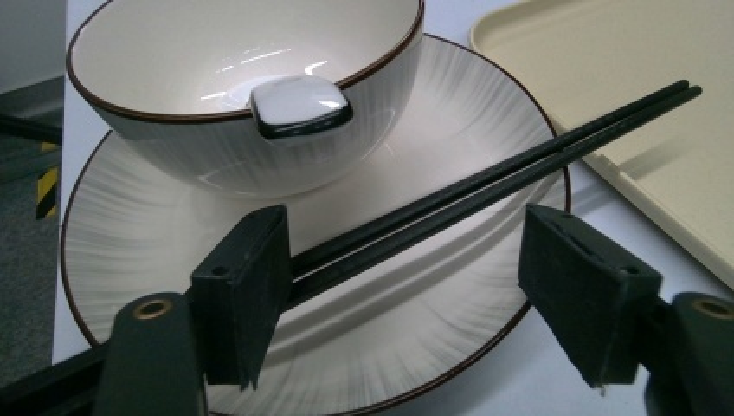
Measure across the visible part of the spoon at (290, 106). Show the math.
Real size ≈ 1.7 cm
Endpoints: (254, 113), (344, 98)
Apparent size = √((344 - 254)² + (113 - 98)²) = 91 px
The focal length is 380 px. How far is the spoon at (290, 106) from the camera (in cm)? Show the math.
Distance = focal length · real size / apparent size = 380 · 1.7 / 91 = 7.1 cm
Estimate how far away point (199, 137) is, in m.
0.096
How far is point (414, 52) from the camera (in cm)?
11.6
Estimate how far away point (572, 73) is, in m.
0.202
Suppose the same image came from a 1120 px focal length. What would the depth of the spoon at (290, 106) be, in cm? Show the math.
Distance = focal length · real size / apparent size = 1120 · 1.7 / 91 = 20.9 cm
